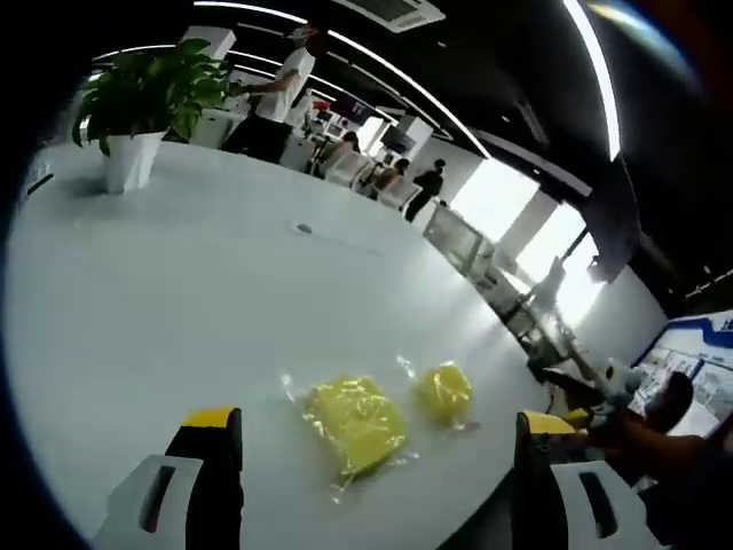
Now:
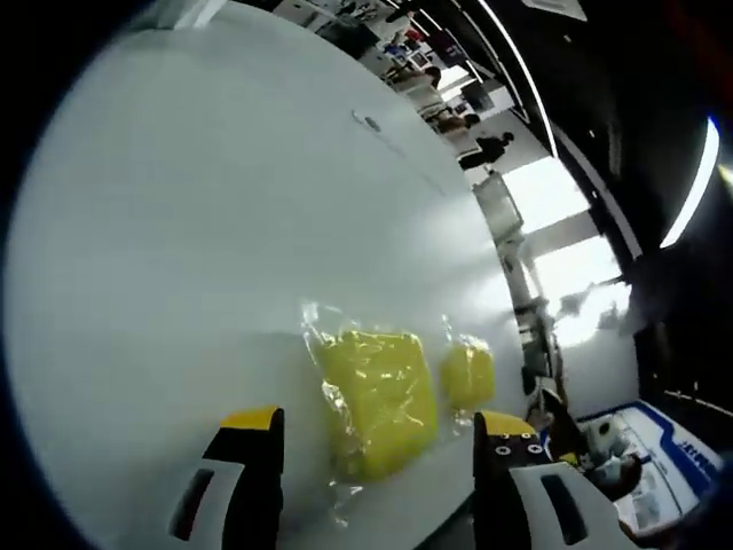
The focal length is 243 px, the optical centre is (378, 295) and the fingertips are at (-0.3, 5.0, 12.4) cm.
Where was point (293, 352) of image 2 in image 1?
[284, 408]
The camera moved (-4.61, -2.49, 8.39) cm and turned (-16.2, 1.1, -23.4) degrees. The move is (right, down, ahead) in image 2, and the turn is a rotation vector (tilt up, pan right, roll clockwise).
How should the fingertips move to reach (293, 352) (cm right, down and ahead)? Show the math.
Match in image 1: (284, 408)
Lens distortion: too large to triangulate
Estimated depth: about 13.4 cm
Right of the camera: about -5.0 cm
Down from the camera: about 3.3 cm
From the fingertips = (right, down, depth) - fingertips = (-5.0, 3.3, 13.4) - (-0.3, 5.0, 12.4) = (-4.7, -1.7, 1.0) cm
Between the fingers? maybe
